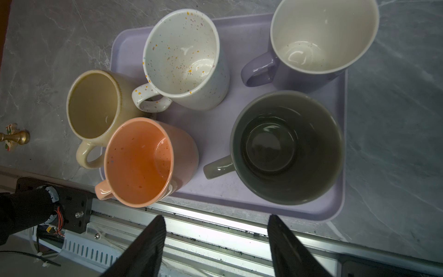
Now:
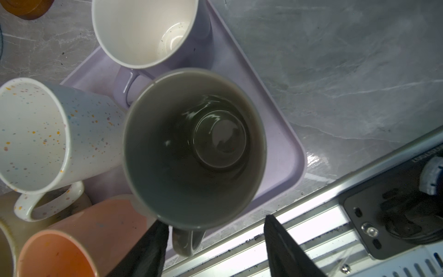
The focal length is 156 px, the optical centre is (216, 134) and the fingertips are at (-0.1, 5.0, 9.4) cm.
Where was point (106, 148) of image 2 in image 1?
[212, 96]
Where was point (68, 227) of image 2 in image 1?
[167, 129]
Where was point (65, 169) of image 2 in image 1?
[193, 92]
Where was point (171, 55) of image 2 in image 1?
[307, 72]
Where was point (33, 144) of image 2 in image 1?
[163, 55]
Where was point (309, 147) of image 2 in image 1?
[345, 204]
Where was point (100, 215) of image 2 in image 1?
[179, 137]
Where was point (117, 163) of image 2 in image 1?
[201, 109]
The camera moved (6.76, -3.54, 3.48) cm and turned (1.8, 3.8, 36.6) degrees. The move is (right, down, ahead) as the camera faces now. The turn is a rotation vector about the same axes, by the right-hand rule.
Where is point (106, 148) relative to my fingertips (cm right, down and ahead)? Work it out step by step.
Same point in image 1: (212, 96)
Lens distortion: small
With the camera's turn undone = (212, 96) rotated by (-1.8, -3.8, -36.6) degrees = (182, 114)
Disparity in x = 182 − 106 = 76 px
Pixels from centre = 182 − 216 = -34 px
Depth = (focal length × move right − pixels from centre × move ahead) ÷ disparity = (156 × 6.76 − (-34) × 3.48) ÷ 76 = (1054.56 − (-118.32)) ÷ 76 = 1172.88 ÷ 76 = 15.4 cm
Right of the camera = (x − centre x) × depth ÷ focal length = (106 − 216) × 15.4 ÷ 156 = -10.9 cm
Down from the camera = (y − centre y) × depth ÷ focal length = (148 − 134) × 15.4 ÷ 156 = 1.4 cm
From the fingertips = (right, down, depth) − fingertips = (-10.9, 1.4, 15.4) − (-0.1, 5.0, 9.4) = (-10.8, -3.6, 6.0) cm
Is that point where the fingertips would close? no
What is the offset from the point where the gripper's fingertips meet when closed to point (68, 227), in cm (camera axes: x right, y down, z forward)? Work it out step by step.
Same point in image 1: (167, 129)
Lens distortion: small
With the camera's turn undone = (167, 129) rotated by (-1.8, -3.8, -36.6) degrees = (164, 168)
Disparity in x = 164 − 68 = 96 px
Pixels from centre = 164 − 216 = -52 px
Depth = (focal length × move right − pixels from centre × move ahead) ÷ disparity = (156 × 6.76 − (-52) × 3.48) ÷ 96 = (1054.56 − (-180.96)) ÷ 96 = 1235.52 ÷ 96 = 12.9 cm
Right of the camera ≈ -12.2 cm
Down from the camera ≈ 7.3 cm
From the fingertips = (right, down, depth) − fingertips = (-12.2, 7.3, 12.9) − (-0.1, 5.0, 9.4) = (-12.1, 2.3, 3.5) cm
Is that point where the fingertips would close? no
